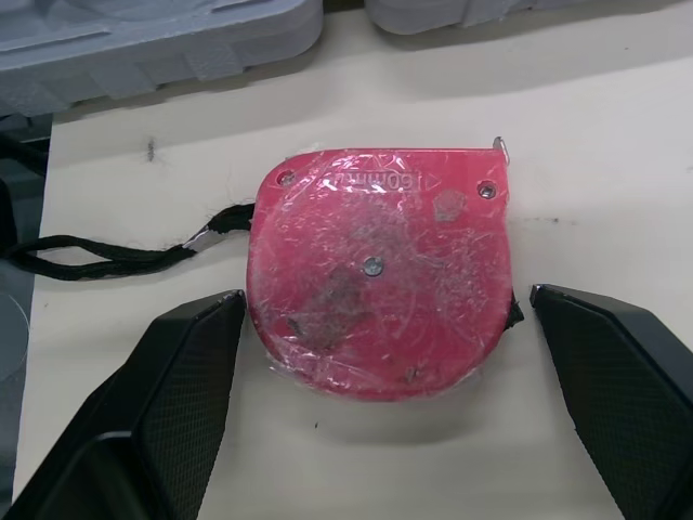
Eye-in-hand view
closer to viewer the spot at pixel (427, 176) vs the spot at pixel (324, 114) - the spot at pixel (427, 176)
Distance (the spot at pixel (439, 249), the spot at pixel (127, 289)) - 8cm
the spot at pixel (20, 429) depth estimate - 11cm
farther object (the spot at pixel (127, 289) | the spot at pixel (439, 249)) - the spot at pixel (127, 289)
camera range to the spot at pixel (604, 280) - 10cm
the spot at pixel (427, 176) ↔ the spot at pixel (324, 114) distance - 5cm
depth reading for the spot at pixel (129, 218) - 12cm
